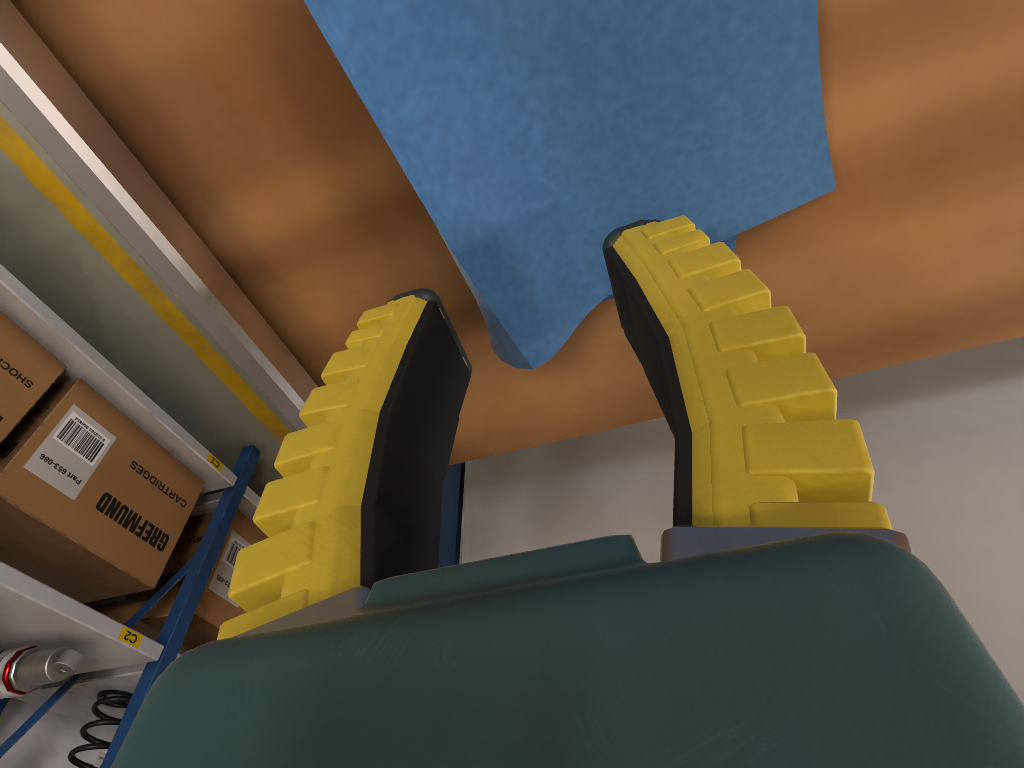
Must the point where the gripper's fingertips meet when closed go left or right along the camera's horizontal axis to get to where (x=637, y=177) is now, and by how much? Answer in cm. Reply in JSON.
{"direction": "right", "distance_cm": 2.7}

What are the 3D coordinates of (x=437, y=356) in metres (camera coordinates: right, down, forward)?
(-0.018, -0.007, 0.132)

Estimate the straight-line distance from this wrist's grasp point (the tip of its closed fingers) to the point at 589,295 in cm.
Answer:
3.0

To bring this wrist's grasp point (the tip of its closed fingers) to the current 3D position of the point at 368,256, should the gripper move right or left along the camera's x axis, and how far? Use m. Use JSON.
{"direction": "left", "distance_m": 0.047}

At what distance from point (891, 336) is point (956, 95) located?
0.08m

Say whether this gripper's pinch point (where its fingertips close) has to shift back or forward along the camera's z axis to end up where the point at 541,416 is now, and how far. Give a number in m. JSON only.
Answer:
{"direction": "forward", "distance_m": 0.068}

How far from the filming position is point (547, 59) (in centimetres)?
12.4

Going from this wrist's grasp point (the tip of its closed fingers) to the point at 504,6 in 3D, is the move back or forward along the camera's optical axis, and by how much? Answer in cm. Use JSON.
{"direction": "back", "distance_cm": 2.3}

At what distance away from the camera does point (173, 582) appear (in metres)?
1.24

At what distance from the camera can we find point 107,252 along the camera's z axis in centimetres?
108.6

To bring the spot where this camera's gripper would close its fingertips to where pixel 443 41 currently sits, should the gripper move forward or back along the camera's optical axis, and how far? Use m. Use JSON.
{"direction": "back", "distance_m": 0.023}

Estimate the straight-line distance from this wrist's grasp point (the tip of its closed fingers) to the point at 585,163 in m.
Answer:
0.04

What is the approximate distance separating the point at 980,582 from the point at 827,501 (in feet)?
0.52

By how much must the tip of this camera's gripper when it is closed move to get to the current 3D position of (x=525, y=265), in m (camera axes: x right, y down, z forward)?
(-0.002, -0.015, 0.007)

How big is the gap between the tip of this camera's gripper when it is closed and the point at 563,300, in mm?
21

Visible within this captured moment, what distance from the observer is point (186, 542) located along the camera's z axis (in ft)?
4.61

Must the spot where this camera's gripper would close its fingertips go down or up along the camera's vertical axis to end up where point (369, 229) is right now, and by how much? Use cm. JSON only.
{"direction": "up", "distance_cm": 2.6}

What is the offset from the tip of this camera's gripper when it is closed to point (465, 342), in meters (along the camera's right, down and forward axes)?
(-0.021, 0.003, 0.043)

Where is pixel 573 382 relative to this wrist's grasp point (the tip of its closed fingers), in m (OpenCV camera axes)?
(0.017, 0.016, 0.056)

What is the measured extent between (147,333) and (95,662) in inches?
26.72
